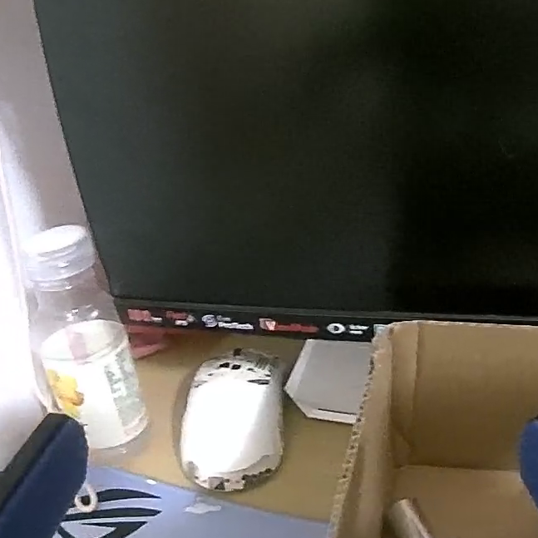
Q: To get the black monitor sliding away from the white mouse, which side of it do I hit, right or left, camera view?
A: left
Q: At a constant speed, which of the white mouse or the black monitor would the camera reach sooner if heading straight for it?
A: the black monitor
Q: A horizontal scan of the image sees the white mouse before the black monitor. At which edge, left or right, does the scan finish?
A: right
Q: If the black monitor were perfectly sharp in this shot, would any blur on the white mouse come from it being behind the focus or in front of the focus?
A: behind the focus
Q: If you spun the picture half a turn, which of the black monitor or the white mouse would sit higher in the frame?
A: the white mouse
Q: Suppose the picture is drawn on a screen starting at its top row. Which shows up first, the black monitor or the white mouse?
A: the black monitor
